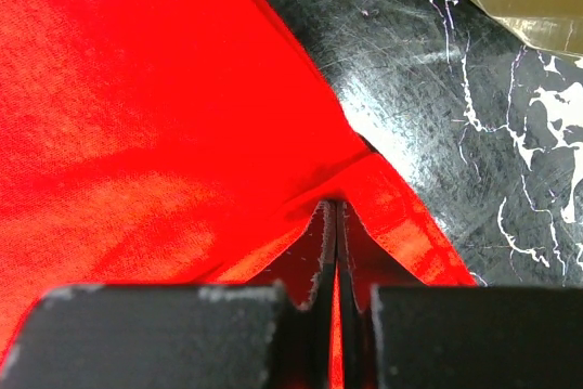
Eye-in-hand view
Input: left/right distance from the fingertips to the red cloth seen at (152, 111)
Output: 58 millimetres to the left
